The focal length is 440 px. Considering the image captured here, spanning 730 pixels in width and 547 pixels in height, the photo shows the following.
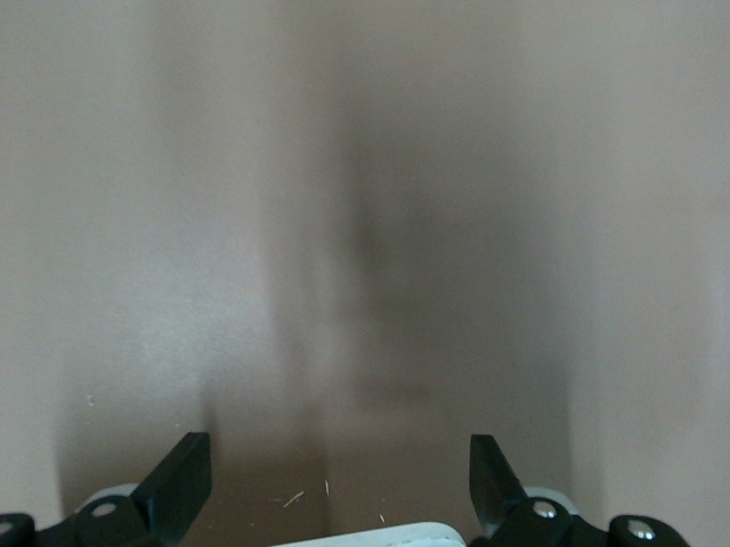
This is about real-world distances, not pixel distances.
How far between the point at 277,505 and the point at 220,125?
0.861ft

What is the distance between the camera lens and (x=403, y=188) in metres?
0.311

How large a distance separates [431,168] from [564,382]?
0.191 metres

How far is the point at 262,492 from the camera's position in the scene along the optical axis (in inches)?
12.02

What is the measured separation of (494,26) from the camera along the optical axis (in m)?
0.316

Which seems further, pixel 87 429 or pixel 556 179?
pixel 556 179

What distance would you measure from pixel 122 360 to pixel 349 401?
15.4 cm

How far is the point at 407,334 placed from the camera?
0.317 meters

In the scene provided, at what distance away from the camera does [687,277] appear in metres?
0.348

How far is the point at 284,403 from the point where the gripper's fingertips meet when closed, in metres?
0.151

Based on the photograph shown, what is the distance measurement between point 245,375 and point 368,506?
131mm

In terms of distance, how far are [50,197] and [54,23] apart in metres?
0.108

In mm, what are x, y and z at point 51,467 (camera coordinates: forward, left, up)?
(284, 205, -123)

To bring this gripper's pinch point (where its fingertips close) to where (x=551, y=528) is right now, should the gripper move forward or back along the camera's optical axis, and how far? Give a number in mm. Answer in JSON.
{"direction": "back", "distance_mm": 67}

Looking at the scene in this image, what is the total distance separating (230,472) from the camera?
30.1 centimetres

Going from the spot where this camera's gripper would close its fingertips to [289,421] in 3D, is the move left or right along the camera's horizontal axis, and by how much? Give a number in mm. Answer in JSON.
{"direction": "left", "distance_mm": 45}

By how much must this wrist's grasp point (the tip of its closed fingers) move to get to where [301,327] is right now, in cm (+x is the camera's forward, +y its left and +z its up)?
(14.1, 3.6, 2.8)

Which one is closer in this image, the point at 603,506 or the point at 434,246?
the point at 434,246

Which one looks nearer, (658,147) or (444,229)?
(444,229)

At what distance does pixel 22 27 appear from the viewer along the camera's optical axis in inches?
10.63

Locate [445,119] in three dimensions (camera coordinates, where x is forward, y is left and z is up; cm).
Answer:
(31.4, -5.5, 11.3)

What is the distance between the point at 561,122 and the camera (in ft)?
1.073

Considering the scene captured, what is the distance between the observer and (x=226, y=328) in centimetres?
29.7

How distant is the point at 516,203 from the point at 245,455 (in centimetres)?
26.3

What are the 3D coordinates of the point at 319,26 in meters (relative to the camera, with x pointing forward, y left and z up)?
(0.297, 0.033, 0.171)
